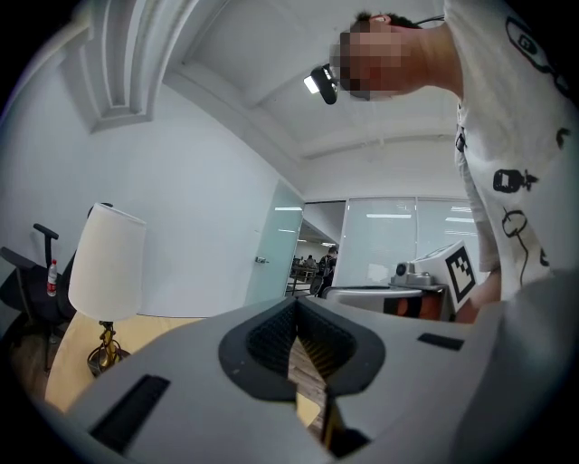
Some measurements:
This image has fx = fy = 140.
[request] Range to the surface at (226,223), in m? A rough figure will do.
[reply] I'd estimate 1.6m.
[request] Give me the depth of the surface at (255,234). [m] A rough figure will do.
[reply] Roughly 1.9m from the viewpoint.
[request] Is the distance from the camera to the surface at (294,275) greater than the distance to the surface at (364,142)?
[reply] yes
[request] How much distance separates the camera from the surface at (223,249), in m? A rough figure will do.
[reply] About 1.6m.
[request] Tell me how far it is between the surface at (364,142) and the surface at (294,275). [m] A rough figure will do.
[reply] About 3.2m apart.
